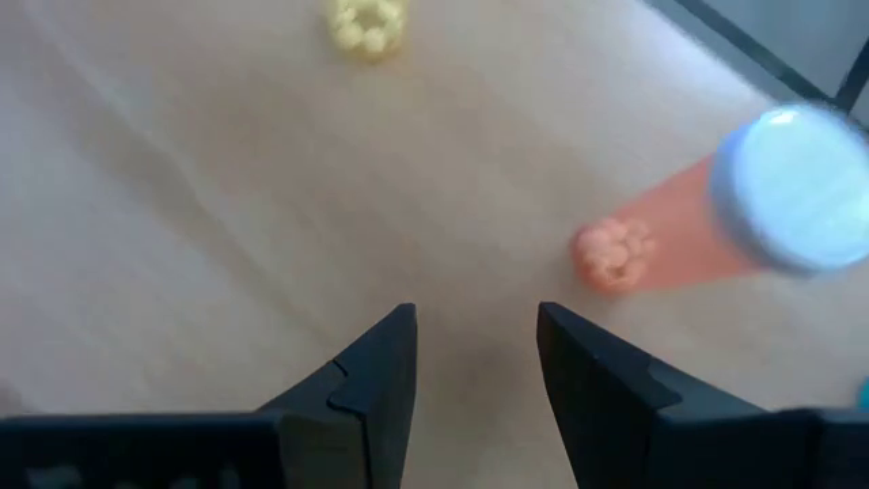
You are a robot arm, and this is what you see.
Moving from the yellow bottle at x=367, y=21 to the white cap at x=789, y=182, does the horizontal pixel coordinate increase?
yes

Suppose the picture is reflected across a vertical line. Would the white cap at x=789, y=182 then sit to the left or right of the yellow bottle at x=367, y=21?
left

